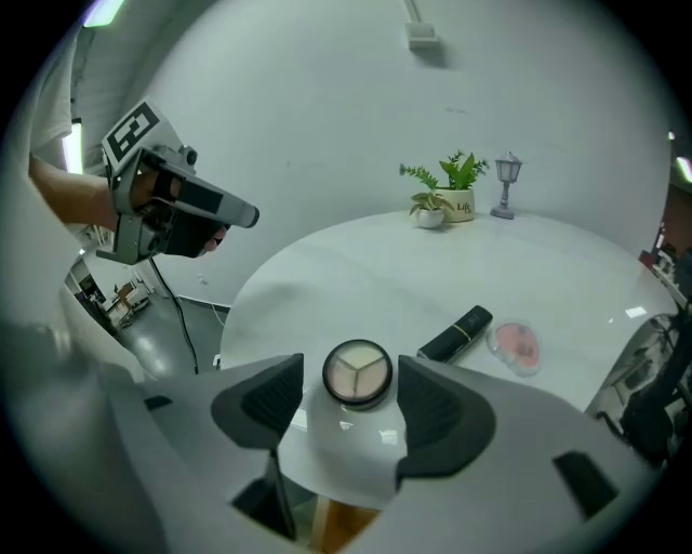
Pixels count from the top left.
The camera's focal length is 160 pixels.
**How far off is the black tube at column 456, row 333 from the white table at column 357, row 286, in centimetres?**
13.1

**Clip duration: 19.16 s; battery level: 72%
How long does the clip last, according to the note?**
The clip lasts 19.16 s.

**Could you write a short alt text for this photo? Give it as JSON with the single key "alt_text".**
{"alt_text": "Fisheye view of a gripper over a white table with a round three-section compact, a black tube, potted plants and a small lamp post."}

**Which of the spot at column 437, row 159 and the black tube at column 456, row 333 is at the greater distance from the camera?**
spot at column 437, row 159

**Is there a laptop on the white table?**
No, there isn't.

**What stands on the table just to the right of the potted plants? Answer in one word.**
Lamp

